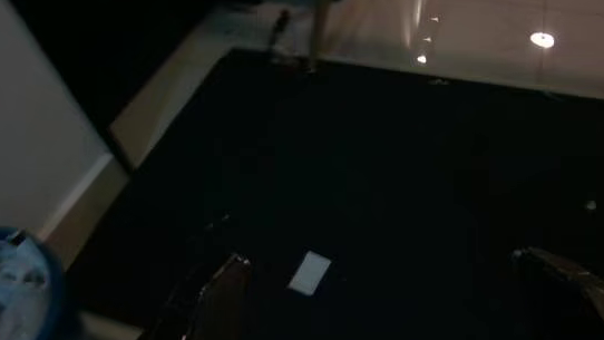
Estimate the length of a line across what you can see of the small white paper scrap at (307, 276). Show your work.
Actual size ~ 8.5 cm
Opposite edges: (299, 291), (320, 255)
Apparent size = sqrt((320 - 299)**2 + (291 - 255)**2) = 42 px
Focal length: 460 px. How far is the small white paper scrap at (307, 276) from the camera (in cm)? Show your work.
Distance = focal length * actual size / apparent size = 460 * 8.5 / 42 = 93.1 cm
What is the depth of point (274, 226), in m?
0.987
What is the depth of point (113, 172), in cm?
104.9
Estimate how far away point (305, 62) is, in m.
1.322
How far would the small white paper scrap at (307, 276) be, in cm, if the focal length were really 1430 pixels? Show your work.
Distance = focal length * actual size / apparent size = 1430 * 8.5 / 42 = 289.4 cm
